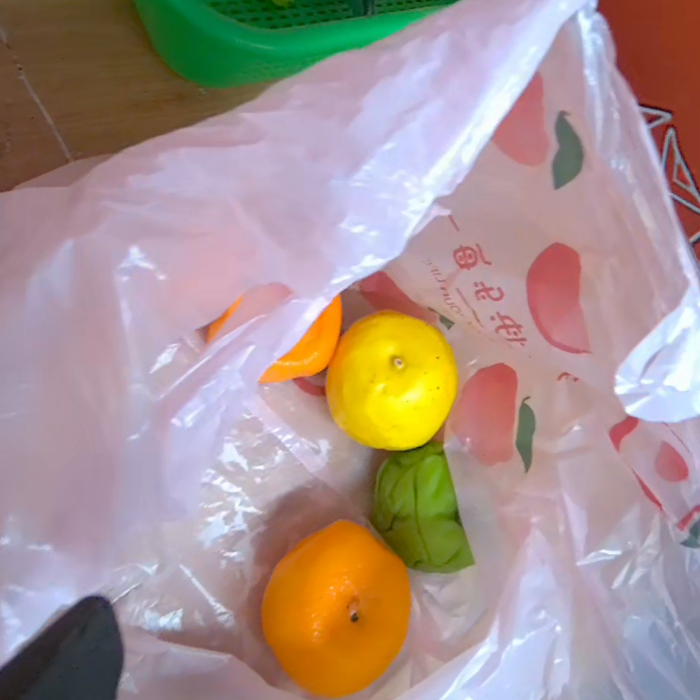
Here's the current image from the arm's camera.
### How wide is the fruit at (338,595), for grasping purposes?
7.3 centimeters

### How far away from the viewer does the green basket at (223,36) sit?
30.4 centimeters

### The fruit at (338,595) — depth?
29.8 centimeters

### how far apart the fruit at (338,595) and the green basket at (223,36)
26.6 centimeters

